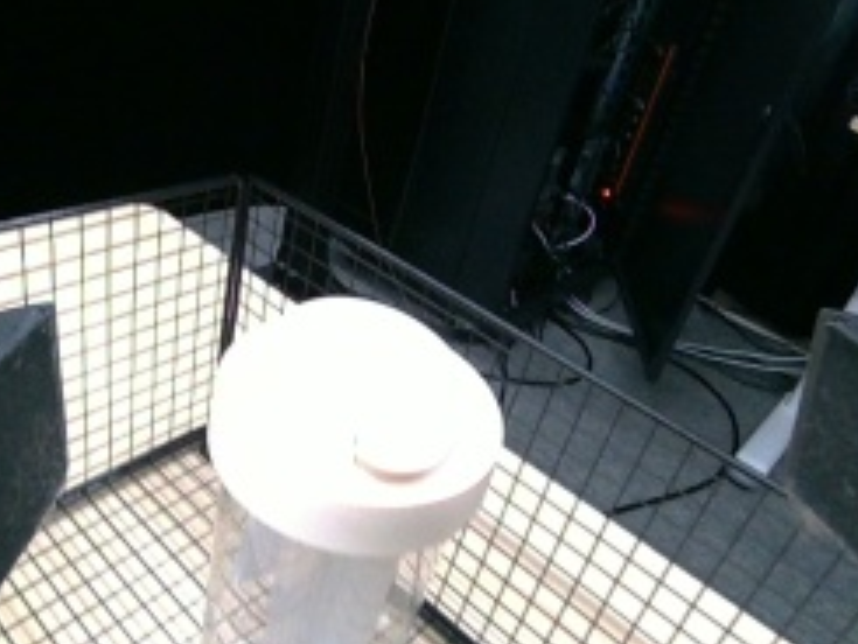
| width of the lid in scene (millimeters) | 79 |
